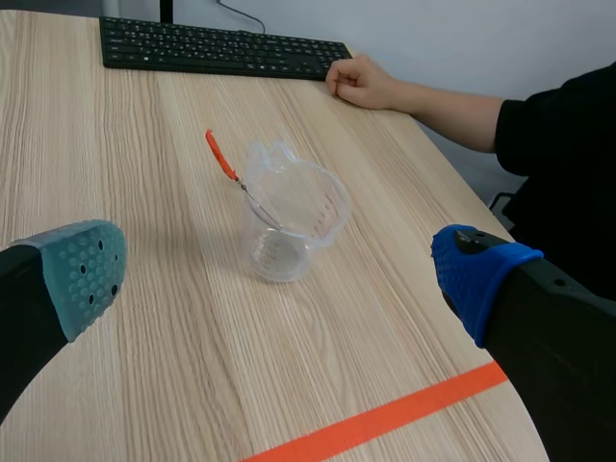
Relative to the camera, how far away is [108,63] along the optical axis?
19.63 inches

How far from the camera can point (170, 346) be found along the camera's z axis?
0.294m

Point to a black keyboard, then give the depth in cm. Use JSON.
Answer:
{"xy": [222, 49], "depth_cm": 58.8}

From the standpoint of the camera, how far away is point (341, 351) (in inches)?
12.92

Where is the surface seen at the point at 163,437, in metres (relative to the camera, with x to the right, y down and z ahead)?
(-0.103, 0.142, 0.253)

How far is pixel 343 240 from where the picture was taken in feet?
1.365

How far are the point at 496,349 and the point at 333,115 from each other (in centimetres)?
52.8

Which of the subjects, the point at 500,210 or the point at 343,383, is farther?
the point at 500,210

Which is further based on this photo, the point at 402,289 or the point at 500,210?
the point at 500,210

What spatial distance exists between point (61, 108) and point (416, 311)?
1.506ft

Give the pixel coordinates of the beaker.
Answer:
(291, 217)

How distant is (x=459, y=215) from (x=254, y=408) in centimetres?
35.9

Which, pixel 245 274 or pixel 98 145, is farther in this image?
pixel 98 145

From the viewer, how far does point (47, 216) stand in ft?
1.110

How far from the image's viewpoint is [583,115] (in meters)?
0.534

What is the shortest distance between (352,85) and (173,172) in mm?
338

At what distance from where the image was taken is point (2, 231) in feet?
1.044

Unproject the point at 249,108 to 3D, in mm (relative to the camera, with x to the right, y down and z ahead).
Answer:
(-91, -171, 531)

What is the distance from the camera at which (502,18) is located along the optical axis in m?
0.653
